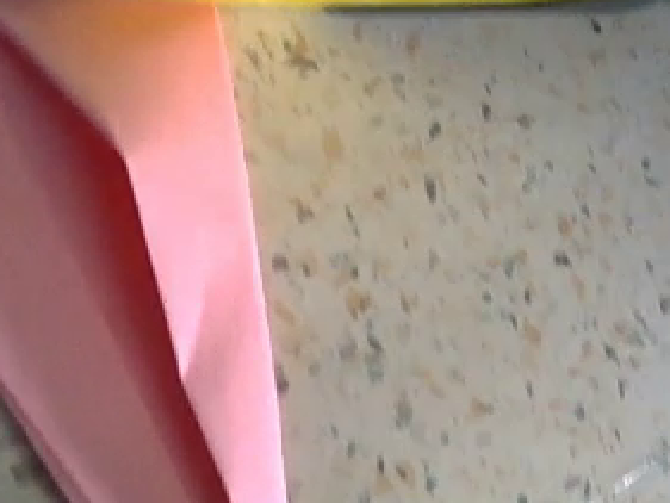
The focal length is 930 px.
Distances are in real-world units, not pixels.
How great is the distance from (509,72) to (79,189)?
2.53 inches

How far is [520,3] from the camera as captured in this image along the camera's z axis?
0.14 meters

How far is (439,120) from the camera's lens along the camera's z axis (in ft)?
0.40

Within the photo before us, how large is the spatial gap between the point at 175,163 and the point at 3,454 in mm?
34

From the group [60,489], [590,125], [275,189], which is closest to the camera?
[60,489]

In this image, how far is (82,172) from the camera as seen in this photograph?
96 millimetres

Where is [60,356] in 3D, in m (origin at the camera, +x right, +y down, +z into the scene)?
(-0.026, 0.010, 0.089)

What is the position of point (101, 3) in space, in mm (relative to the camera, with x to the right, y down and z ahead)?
(-24, -25, 98)

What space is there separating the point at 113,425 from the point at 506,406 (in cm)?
4.9

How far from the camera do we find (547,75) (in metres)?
0.14

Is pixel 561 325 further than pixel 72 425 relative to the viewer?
Yes

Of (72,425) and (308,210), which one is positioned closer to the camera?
(72,425)

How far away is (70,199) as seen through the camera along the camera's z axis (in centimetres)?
9.5

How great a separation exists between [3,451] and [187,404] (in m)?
0.02

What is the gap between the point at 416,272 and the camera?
0.11 meters

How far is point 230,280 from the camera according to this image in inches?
3.93

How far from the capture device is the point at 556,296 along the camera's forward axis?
0.405 ft

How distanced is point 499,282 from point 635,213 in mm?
30

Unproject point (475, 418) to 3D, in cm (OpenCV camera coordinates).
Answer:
(1.7, 2.0, 11.1)

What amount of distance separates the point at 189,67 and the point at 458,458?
0.177 ft

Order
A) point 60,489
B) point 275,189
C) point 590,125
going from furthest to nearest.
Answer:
point 590,125 → point 275,189 → point 60,489

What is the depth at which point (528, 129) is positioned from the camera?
0.427 feet

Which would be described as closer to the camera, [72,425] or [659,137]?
[72,425]
